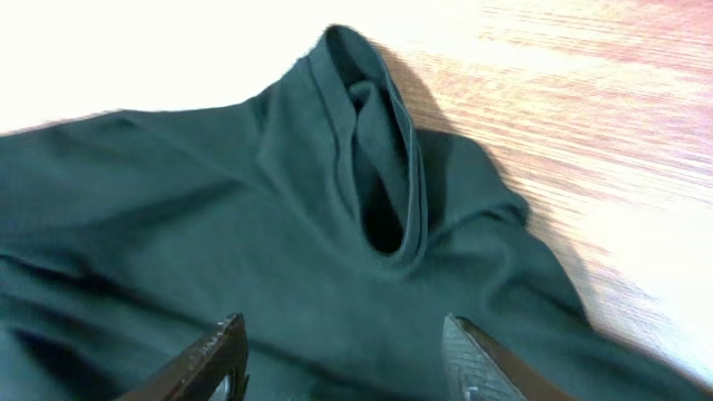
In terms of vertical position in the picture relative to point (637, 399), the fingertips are further up.
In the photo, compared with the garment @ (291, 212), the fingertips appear lower.
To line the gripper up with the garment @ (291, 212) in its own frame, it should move 39 millimeters to the left and 29 millimeters down.
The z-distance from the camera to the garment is 223 millimeters.
